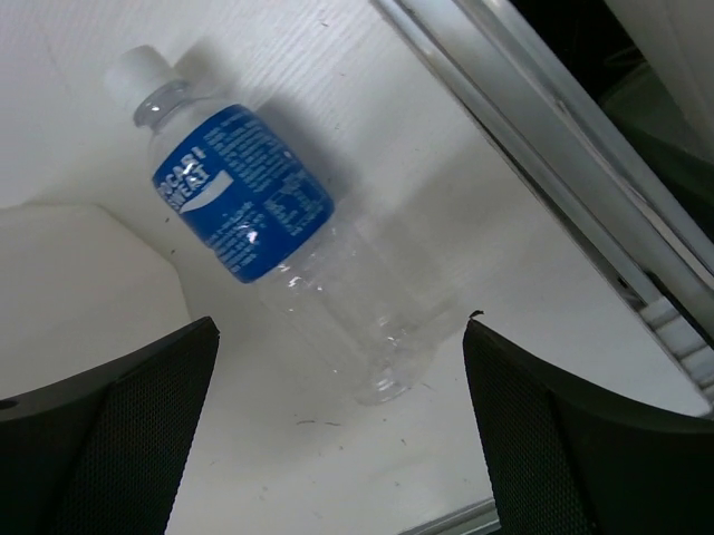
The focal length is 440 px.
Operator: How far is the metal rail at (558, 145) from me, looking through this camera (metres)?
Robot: About 0.222 m from the camera.
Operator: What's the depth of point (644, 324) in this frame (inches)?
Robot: I'd estimate 9.8 in.
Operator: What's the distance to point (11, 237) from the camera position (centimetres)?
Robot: Roughly 22.0 cm.
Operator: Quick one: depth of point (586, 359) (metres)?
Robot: I'd estimate 0.266 m.
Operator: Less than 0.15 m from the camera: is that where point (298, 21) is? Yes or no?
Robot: no
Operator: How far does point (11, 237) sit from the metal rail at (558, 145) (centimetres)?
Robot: 28.3 cm
